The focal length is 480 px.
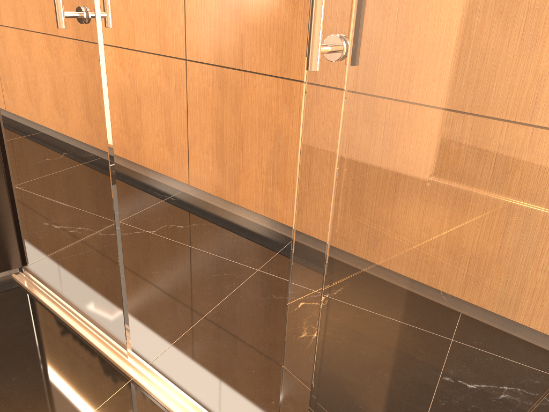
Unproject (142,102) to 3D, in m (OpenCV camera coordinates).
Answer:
(-0.93, -0.73, 3.34)

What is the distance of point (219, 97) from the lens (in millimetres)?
2836

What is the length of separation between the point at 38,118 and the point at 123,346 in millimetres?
913

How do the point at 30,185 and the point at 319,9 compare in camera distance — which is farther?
the point at 30,185

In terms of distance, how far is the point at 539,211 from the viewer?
707mm

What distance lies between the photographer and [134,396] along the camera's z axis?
1697 millimetres

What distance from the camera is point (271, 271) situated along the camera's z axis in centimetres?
251

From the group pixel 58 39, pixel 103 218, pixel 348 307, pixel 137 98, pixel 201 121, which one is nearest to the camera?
pixel 348 307

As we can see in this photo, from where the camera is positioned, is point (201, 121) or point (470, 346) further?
point (201, 121)

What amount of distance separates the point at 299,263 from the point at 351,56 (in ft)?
1.58

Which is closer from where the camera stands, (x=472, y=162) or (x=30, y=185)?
(x=472, y=162)

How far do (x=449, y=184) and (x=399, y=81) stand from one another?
19 centimetres

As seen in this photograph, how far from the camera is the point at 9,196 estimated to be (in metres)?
2.16

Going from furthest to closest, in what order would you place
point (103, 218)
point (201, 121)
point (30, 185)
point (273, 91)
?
point (201, 121) → point (273, 91) → point (30, 185) → point (103, 218)

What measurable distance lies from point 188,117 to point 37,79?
143 centimetres

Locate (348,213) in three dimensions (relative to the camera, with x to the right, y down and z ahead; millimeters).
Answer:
(145, 15, 933)

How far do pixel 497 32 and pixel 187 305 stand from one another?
1.83 metres

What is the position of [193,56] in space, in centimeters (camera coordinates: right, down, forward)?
(-49, -91, 288)

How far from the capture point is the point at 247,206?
2.94m

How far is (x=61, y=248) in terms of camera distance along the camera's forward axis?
6.39 ft

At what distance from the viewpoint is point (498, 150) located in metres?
0.72

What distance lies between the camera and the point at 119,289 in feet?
5.65

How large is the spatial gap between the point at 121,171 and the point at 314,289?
2.97 metres
